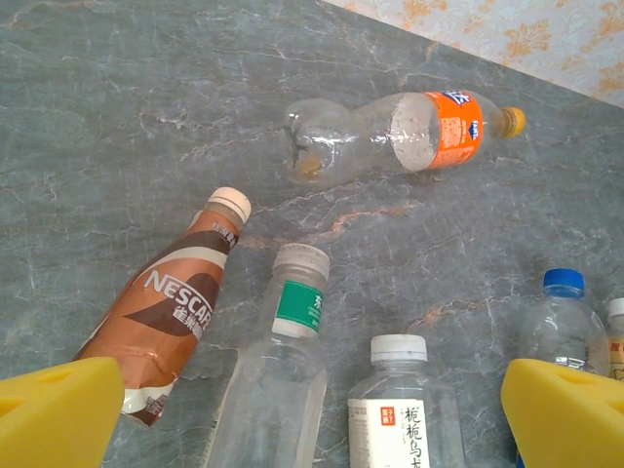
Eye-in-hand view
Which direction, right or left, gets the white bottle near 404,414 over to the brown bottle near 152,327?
left
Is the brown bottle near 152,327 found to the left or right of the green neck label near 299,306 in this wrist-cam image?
left
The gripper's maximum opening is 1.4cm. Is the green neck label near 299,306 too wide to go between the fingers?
yes
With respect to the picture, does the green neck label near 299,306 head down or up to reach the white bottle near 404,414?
down
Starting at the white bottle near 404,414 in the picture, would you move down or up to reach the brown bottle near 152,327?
up
